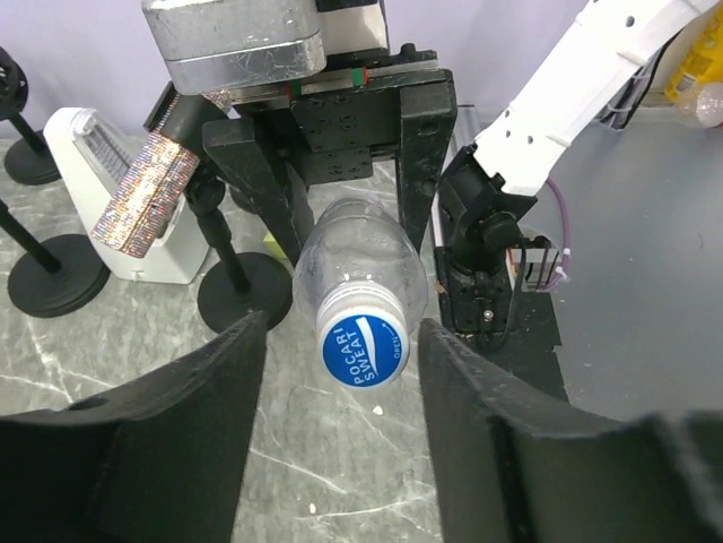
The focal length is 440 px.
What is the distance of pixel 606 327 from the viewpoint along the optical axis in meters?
0.481

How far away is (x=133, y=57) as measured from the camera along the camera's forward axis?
2.009 ft

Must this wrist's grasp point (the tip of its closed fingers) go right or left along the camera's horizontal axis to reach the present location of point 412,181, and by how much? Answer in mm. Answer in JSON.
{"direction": "right", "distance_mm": 28}

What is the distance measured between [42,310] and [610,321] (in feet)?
2.095

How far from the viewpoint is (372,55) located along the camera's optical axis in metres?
0.159

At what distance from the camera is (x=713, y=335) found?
0.474 meters

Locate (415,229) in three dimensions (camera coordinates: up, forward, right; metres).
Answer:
(0.021, 0.207, 0.026)

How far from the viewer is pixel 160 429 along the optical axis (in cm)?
7.2

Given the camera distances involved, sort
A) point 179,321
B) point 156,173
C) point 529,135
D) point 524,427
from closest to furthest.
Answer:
1. point 524,427
2. point 156,173
3. point 529,135
4. point 179,321

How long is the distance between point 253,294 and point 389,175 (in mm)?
257

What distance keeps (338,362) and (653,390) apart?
17.24 inches

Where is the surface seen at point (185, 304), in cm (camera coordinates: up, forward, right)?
(-3.5, 51.1, -20.2)

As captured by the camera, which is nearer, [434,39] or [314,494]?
[314,494]

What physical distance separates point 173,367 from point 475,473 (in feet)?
0.217

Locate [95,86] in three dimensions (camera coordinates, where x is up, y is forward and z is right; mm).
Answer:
(279, 650, -394)

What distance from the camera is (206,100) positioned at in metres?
0.311

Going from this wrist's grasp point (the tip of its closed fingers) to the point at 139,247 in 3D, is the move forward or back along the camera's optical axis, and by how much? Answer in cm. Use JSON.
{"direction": "forward", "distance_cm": 16.7}

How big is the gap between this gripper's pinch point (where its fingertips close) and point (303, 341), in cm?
34.3

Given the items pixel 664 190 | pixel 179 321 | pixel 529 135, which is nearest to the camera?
pixel 529 135

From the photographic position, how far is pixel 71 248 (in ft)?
1.767

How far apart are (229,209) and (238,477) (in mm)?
514

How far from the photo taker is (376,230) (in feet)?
0.602

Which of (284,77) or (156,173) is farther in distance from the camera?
(156,173)

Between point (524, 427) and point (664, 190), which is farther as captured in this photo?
point (664, 190)

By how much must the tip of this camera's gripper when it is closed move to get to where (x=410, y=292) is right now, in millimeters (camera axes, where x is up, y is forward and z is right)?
(11, 25, 26)

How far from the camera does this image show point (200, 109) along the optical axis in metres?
0.311

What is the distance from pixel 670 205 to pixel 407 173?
21.85 inches
